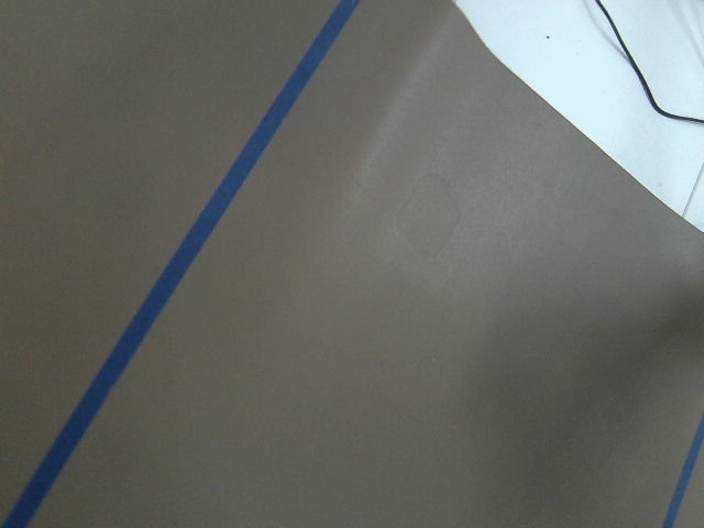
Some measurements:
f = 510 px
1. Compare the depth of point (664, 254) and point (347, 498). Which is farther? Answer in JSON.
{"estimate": "point (664, 254)"}
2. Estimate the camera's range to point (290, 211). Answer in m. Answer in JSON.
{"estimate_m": 0.31}
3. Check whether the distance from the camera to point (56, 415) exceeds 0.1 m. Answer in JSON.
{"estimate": true}
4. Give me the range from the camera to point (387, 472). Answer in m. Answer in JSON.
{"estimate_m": 0.31}
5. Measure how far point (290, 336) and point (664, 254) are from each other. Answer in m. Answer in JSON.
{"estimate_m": 0.30}
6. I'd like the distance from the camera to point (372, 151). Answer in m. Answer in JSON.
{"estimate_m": 0.33}
